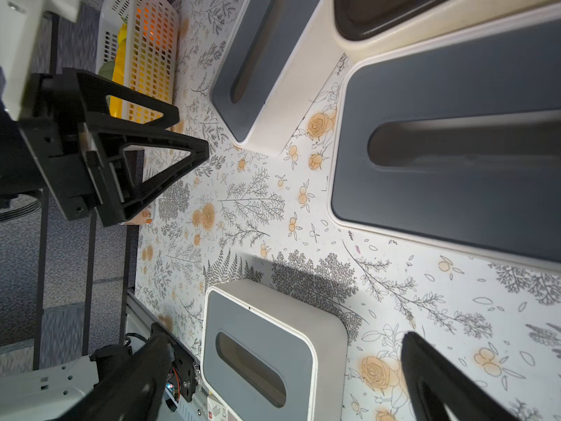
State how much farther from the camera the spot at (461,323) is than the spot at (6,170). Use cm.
About 4 centimetres further away.
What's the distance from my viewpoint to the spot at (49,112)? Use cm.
15 centimetres or so.
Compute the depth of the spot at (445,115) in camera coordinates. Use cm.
15 centimetres.
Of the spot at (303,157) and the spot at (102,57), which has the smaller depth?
The spot at (303,157) is closer to the camera.
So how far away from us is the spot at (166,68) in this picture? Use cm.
Around 52 centimetres.
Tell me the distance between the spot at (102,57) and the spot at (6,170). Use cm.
It comes to 64 centimetres.
